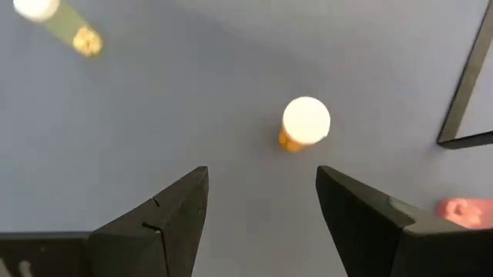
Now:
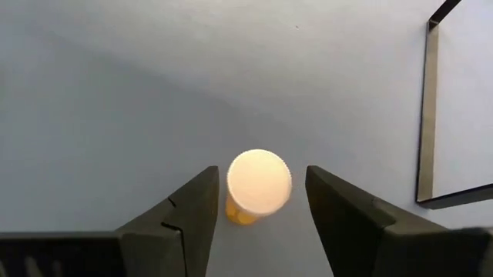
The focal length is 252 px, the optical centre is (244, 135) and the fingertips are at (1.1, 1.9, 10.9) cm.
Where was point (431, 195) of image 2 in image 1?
[454, 136]
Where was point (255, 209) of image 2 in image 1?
[301, 140]
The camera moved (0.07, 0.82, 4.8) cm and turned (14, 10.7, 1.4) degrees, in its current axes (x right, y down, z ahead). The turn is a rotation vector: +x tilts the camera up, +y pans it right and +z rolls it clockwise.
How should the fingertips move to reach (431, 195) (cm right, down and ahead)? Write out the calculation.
Same point in image 1: (454, 136)
Lens distortion: small
Without the rotation = (454, 136) rotated by (-14, -10.7, -1.4) degrees = (389, 191)
Parallax in x = 389 - 431 = -42 px
Pixels from centre = 389 - 244 = 145 px
Depth = (focal length * move right - pixels from centre * move ahead) / parallax = (252 * 0.07 - 145 * 4.8) / (-42) = (17.64 - 696) / (-42) = -678.36 / (-42) = 16.2 cm
Right of the camera ≈ 12.2 cm
Down from the camera ≈ 3.9 cm
Offset = (right, down, depth) - fingertips = (12.2, 3.9, 16.2) - (1.1, 1.9, 10.9) = (11.1, 2.0, 5.3) cm
Would closing now pinch that exact spot? no
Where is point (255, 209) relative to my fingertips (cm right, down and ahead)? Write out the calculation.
Same point in image 1: (301, 140)
Lens distortion: small, but there's too little parallax to triangulate reliably
Depth ≈ 9.1 cm
Right of the camera = (x - centre x) * depth / focal length = (255 - 244) * 9.1 / 252 = 0.4 cm
Down from the camera = (y - centre y) * depth / focal length = (209 - 135) * 9.1 / 252 = 2.7 cm
Offset = (right, down, depth) - fingertips = (0.4, 2.7, 9.1) - (1.1, 1.9, 10.9) = (-0.7, 0.8, -1.8) cm
Would closing now pinch that exact spot? yes
